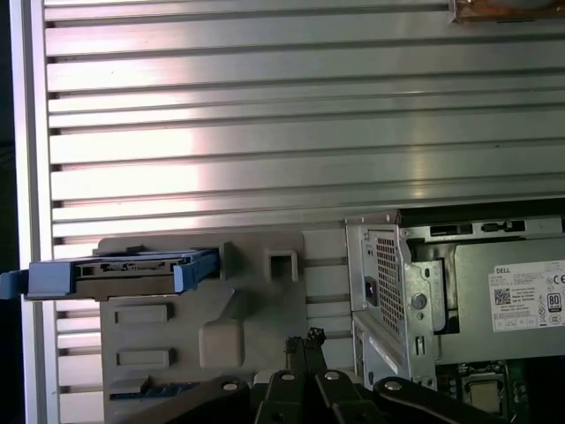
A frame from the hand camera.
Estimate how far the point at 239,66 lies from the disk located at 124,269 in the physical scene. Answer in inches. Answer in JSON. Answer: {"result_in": 10.2}
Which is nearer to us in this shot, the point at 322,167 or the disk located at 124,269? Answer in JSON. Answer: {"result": "disk located at 124,269"}
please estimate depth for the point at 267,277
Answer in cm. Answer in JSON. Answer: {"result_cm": 33.5}
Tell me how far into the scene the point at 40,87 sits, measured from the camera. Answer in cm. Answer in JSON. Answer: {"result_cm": 37.8}
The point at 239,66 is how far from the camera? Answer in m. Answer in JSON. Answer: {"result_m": 0.382}
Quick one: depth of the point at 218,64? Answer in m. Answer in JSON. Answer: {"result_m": 0.381}
